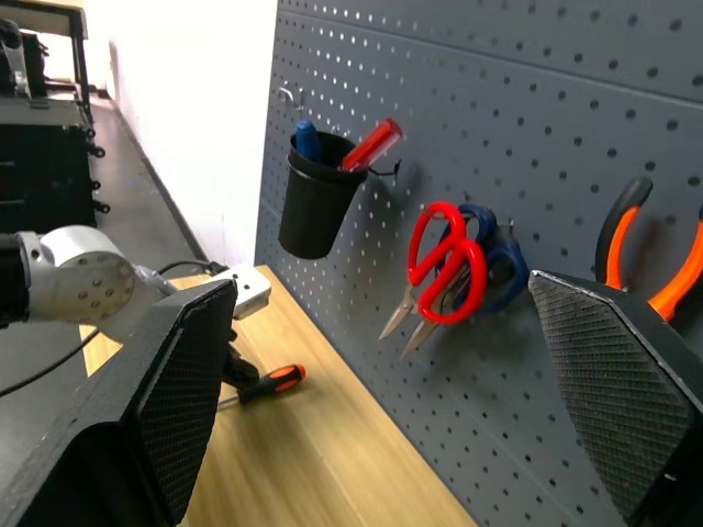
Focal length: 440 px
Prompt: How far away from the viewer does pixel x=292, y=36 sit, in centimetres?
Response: Roughly 59.6 cm

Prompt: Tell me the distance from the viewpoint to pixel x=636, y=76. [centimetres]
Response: Roughly 26.0 cm

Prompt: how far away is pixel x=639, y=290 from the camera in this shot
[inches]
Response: Roughly 10.9 in

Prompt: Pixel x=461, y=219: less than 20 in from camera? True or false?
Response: True

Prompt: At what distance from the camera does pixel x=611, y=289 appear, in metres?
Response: Roughly 0.083 m

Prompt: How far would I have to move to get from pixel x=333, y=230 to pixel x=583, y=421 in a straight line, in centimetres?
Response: Roughly 39.2 cm

